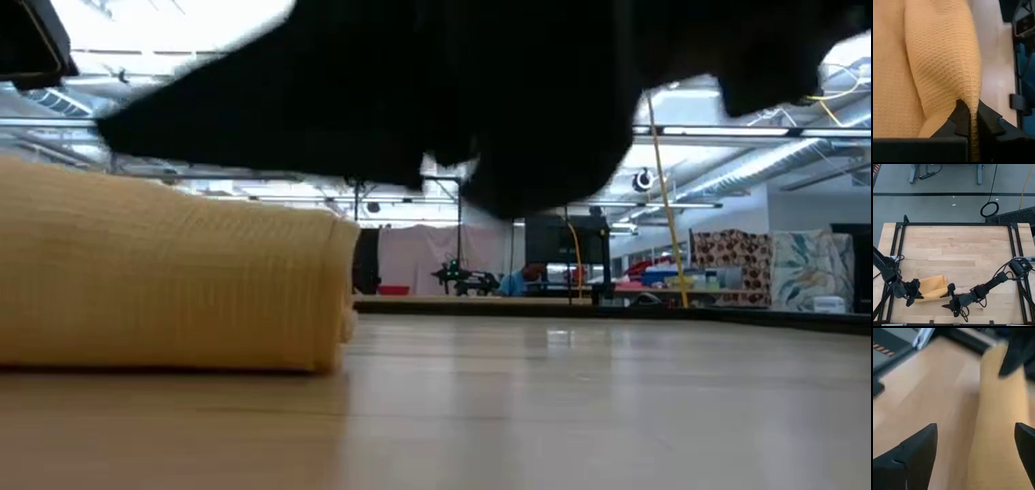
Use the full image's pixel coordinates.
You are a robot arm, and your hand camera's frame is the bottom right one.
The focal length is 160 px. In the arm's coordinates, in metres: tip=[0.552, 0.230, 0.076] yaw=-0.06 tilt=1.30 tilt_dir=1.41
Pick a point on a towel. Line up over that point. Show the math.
Towel: at (1004, 415)
Going straight down, the gripper lands at: (943, 480)
Error right in the image ≈ 0.042 m
Error up in the image ≈ 0.047 m
Image right, in the arm's axes = (cos(yaw), sin(yaw)) = (cos(-0.06), sin(-0.06)) = (0.998, -0.060)
Image up, in the arm's axes = (-sin(yaw), cos(yaw)) = (0.060, 0.998)
Move = error right × image right + error up × image up = 0.042 × (0.998, -0.060) + 0.047 × (0.060, 0.998) = (0.045, 0.044) m
Goal = tip + move = (0.552, 0.230) + (0.045, 0.044) = (0.597, 0.274) m
Distance to move = √(0.045² + 0.044²) = 0.063 m
Already lined up (within 0.02 m)? 0.063 ≥ 0.02, so no
